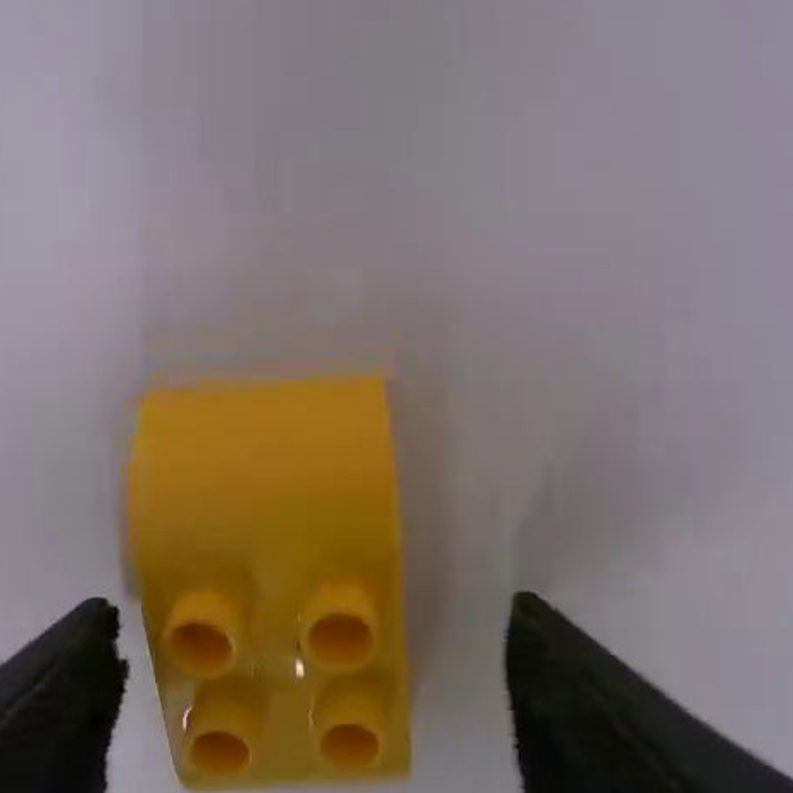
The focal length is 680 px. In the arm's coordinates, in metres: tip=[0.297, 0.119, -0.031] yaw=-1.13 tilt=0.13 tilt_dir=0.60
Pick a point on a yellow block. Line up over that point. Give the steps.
Yellow block: at (269, 502)
Going straight down, the gripper lands at: (313, 634)
Error right in the picture ≈ -0.004 m
Error up in the picture ≈ 0.027 m
Picture right, in the arm's axes = (cos(yaw), sin(yaw)) = (cos(-1.13), sin(-1.13)) = (0.427, -0.904)
Picture up, in the arm's axes = (-sin(yaw), cos(yaw)) = (0.904, 0.427)
Move = error right × picture right + error up × picture up = -0.004 × (0.427, -0.904) + 0.027 × (0.904, 0.427) = (0.023, 0.015) m
New position = tip + move = (0.297, 0.119) + (0.023, 0.015) = (0.320, 0.134) m
Distance to move = √(0.023² + 0.015²) = 0.027 m
Lined up before the move (within 0.02 m)? 0.027 ≥ 0.02, so no
